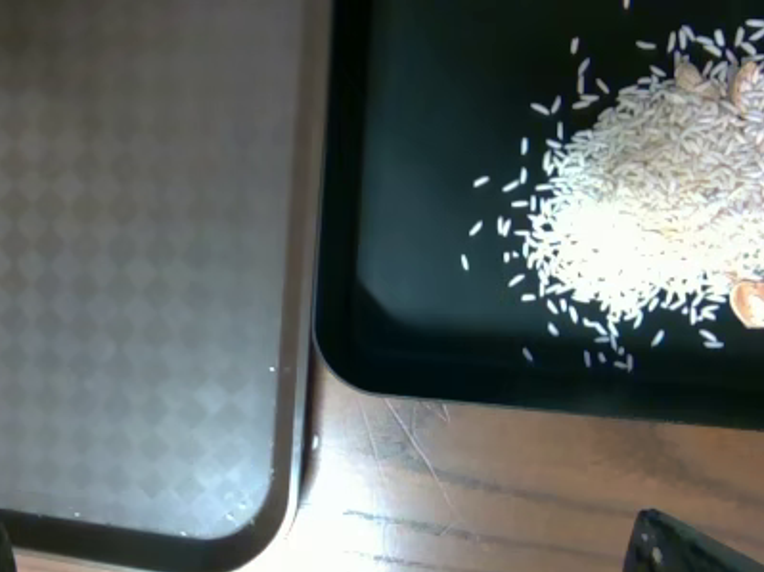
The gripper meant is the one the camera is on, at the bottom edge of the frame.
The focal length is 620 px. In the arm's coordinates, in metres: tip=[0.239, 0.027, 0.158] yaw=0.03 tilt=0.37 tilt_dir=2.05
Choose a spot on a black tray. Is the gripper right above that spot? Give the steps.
Black tray: at (447, 64)
Where the gripper would land: (369, 405)
Error right in the picture ≈ 0.027 m
Error up in the picture ≈ 0.129 m
Picture right, in the arm's axes = (cos(yaw), sin(yaw)) = (cos(0.03), sin(0.03)) = (1.000, 0.030)
Picture up, in the arm's axes = (-sin(yaw), cos(yaw)) = (-0.030, 1.000)
Move = error right × picture right + error up × picture up = 0.027 × (1.000, 0.030) + 0.129 × (-0.030, 1.000) = (0.023, 0.130) m
Goal = tip + move = (0.239, 0.027) + (0.023, 0.130) = (0.262, 0.157) m
Length of the move = √(0.023² + 0.130²) = 0.132 m
Lined up (within 0.02 m)? 0.132 ≥ 0.02, so no
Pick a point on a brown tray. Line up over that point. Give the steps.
Brown tray: at (12, 173)
Where the gripper would land: (369, 405)
Error right in the picture ≈ -0.163 m
Error up in the picture ≈ 0.093 m
Picture right, in the arm's axes = (cos(yaw), sin(yaw)) = (cos(0.03), sin(0.03)) = (1.000, 0.030)
Picture up, in the arm's axes = (-sin(yaw), cos(yaw)) = (-0.030, 1.000)
Move = error right × picture right + error up × picture up = -0.163 × (1.000, 0.030) + 0.093 × (-0.030, 1.000) = (-0.166, 0.088) m
Goal = tip + move = (0.239, 0.027) + (-0.166, 0.088) = (0.073, 0.115) m
Length of the move = √((-0.166)² + 0.088²) = 0.188 m
Already lined up (within 0.02 m)? 0.188 ≥ 0.02, so no
